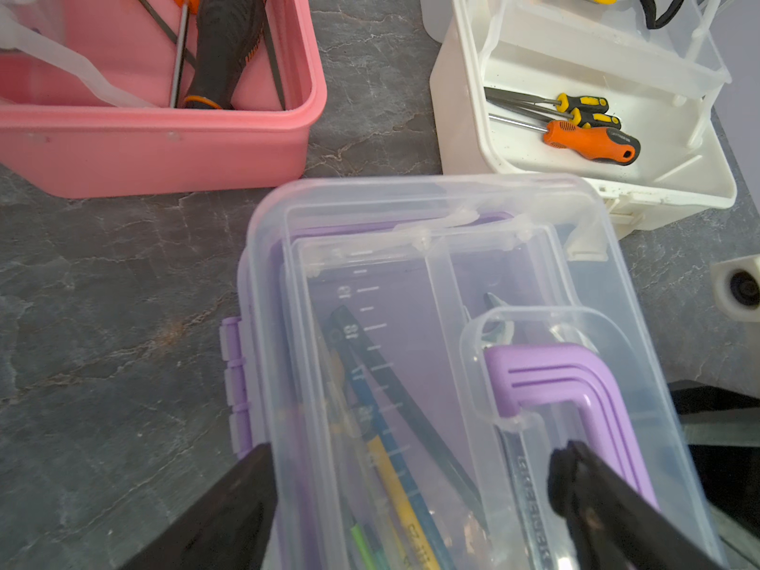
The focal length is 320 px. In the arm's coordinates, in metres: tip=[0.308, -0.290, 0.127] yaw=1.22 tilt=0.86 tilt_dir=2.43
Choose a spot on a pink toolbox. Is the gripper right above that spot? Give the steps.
Pink toolbox: at (86, 149)
Spot straight below the gripper: (342, 426)
Gap right in the image ~ -0.130 m
Gap up in the image ~ 0.116 m
Image right, in the arm's axes = (cos(yaw), sin(yaw)) = (cos(1.22), sin(1.22)) = (0.344, 0.939)
Image up, in the arm's axes = (-sin(yaw), cos(yaw)) = (-0.939, 0.344)
Move = gap right * image right + gap up * image up = -0.130 * (0.344, 0.939) + 0.116 * (-0.939, 0.344) = (-0.154, -0.082) m
Goal = tip + move = (0.308, -0.290) + (-0.154, -0.082) = (0.154, -0.372) m
Distance to move = sqrt((-0.154)**2 + (-0.082)**2) = 0.174 m
Lined up (within 0.02 m)? 0.174 >= 0.02, so no
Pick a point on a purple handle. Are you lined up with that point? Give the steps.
Purple handle: at (567, 365)
Spot straight below the gripper: (342, 426)
Gap right in the image ~ 0.059 m
Gap up in the image ~ 0.027 m
Image right, in the arm's axes = (cos(yaw), sin(yaw)) = (cos(1.22), sin(1.22)) = (0.344, 0.939)
Image up, in the arm's axes = (-sin(yaw), cos(yaw)) = (-0.939, 0.344)
Move = gap right * image right + gap up * image up = 0.059 * (0.344, 0.939) + 0.027 * (-0.939, 0.344) = (-0.005, 0.065) m
Goal = tip + move = (0.308, -0.290) + (-0.005, 0.065) = (0.303, -0.225) m
Distance to move = sqrt((-0.005)**2 + 0.065**2) = 0.065 m
Lined up (within 0.02 m)? 0.065 >= 0.02, so no
